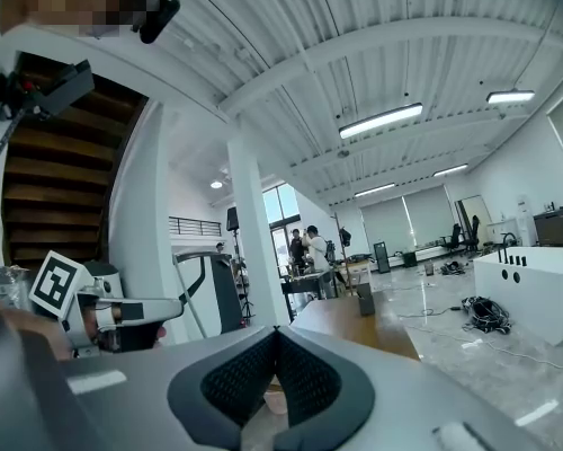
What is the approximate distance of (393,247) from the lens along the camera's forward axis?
4.652 metres

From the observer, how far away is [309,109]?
79.31 inches

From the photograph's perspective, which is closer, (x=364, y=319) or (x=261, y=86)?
(x=364, y=319)

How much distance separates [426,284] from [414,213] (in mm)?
2514

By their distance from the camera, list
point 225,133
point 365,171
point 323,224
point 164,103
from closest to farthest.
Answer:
point 164,103, point 225,133, point 365,171, point 323,224

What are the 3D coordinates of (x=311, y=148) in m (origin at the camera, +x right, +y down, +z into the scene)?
(0.519, -1.353, 2.862)

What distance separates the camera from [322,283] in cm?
194.6

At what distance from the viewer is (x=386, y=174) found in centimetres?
406.1

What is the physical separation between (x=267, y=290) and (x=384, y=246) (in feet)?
15.764

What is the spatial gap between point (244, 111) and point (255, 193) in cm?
108.4

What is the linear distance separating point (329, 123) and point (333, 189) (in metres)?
2.556

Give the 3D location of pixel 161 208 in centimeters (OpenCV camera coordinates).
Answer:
(-80.8, -13.3, 101.1)

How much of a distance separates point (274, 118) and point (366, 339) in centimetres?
244.5

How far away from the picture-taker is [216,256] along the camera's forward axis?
63.09 inches

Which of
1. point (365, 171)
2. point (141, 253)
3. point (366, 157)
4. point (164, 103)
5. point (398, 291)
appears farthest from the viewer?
point (365, 171)

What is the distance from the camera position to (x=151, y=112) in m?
1.341

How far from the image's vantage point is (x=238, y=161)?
1.803m

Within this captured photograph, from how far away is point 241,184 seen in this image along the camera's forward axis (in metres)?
1.746

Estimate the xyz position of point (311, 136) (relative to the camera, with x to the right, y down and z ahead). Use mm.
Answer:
(469, -1400, 2548)

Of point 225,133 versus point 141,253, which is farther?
point 225,133

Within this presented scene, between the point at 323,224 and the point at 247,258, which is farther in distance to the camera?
the point at 323,224

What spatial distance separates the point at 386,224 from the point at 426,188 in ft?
5.433

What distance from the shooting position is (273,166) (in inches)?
104.38
